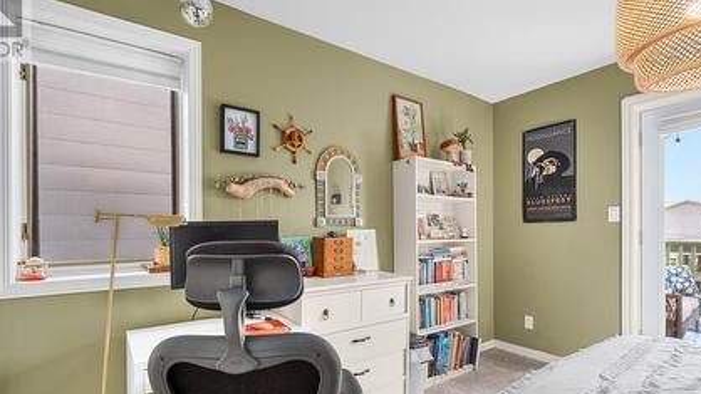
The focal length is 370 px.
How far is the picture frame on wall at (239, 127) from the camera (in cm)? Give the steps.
Endpoints: (239, 106), (240, 155)
Physical size ≈ 29.6 cm
Size in pixels = √((240 - 239)² + (155 - 106)²) = 49 px
Distance from the camera = focal length × physical size / size in pixels = 370 × 29.6 / 49 = 223.5 cm
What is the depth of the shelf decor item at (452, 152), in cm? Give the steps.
Endpoints: (454, 137), (454, 163)
Physical size ≈ 22.5 cm
Size in pixels = 163 - 137 = 26 px
Distance from the camera = focal length × physical size / size in pixels = 370 × 22.5 / 26 = 320.2 cm
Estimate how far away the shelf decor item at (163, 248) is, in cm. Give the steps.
Endpoints: (162, 226), (162, 266)
Physical size ≈ 21.9 cm
Size in pixels = 266 - 226 = 40 px
Distance from the camera = focal length × physical size / size in pixels = 370 × 21.9 / 40 = 202.6 cm
